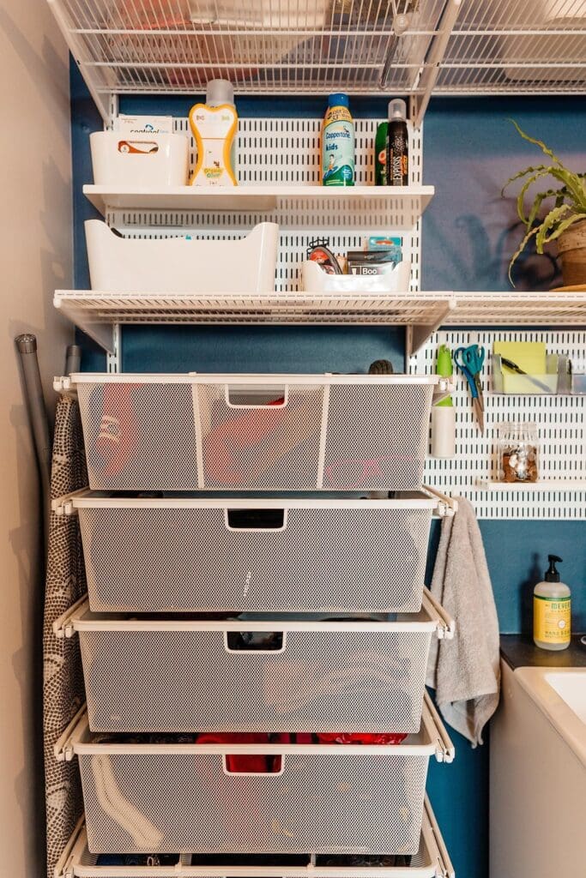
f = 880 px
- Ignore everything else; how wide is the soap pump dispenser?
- 7 cm
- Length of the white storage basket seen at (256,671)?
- 54 cm
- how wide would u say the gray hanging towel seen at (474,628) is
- 13 cm
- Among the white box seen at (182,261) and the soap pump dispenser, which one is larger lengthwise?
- The white box
